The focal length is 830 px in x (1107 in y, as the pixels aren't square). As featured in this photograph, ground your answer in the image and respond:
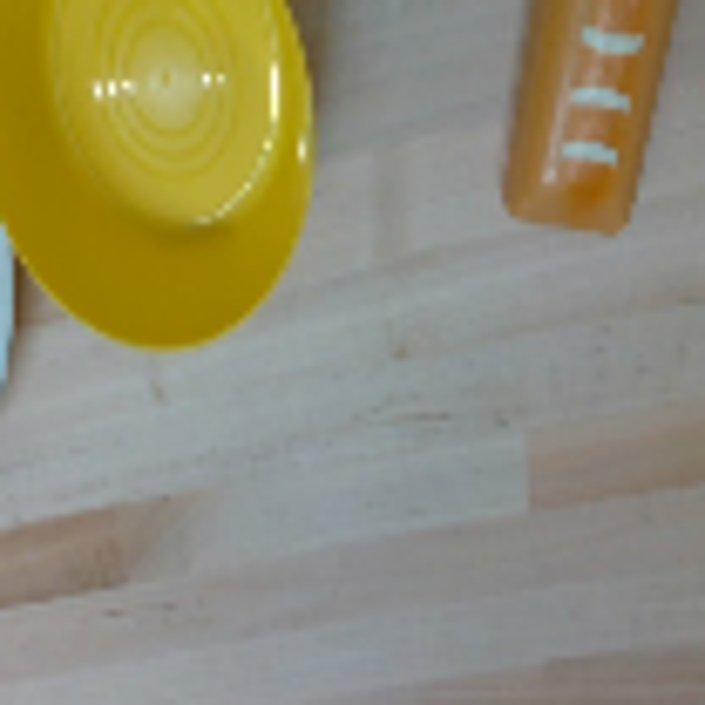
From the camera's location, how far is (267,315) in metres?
0.339

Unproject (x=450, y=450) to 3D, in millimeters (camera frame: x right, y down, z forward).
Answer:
(43, 32, 364)

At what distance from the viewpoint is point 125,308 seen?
292mm

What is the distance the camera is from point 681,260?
0.337 meters

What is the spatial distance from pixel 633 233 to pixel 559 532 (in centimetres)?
10.8

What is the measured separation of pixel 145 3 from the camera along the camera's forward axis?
0.971 ft

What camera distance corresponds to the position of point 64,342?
13.30 inches

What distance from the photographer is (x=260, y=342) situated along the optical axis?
0.343 meters

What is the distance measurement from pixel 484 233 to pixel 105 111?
148mm

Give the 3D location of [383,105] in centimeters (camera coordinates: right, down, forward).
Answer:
(1.1, -6.9, 31.1)

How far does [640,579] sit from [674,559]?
0.054 ft

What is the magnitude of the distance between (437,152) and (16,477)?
20.5 cm

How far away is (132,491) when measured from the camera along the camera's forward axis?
0.364 metres

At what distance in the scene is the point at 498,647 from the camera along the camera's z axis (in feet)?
1.319
